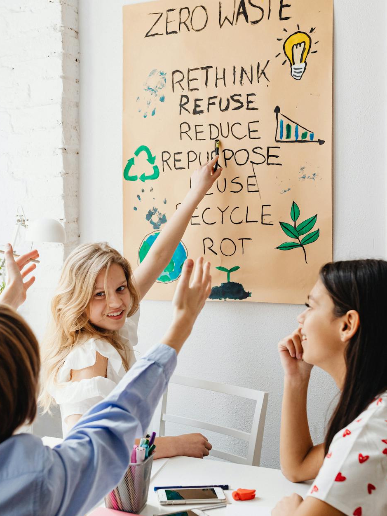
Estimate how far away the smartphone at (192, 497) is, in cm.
124.0
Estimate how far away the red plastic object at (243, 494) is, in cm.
124.4
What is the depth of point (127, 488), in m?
1.174
